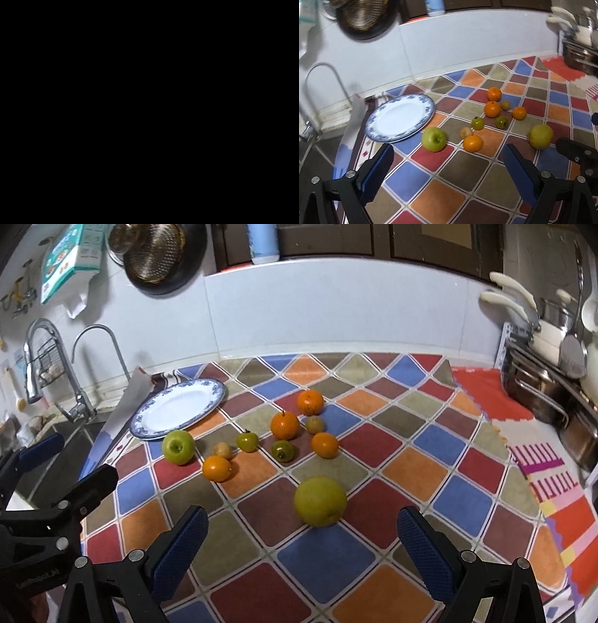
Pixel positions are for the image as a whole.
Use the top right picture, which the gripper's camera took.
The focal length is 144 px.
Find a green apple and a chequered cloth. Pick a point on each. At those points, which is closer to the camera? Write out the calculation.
Green apple: at (433, 139), depth ≈ 26.3 cm
Chequered cloth: at (445, 198), depth ≈ 19.6 cm
Depths: 19.6 < 26.3
Closer to the camera: chequered cloth
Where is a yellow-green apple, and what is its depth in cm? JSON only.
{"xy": [541, 136], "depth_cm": 21.3}
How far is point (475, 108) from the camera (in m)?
0.378
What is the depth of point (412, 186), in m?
0.222
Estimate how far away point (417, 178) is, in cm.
23.5
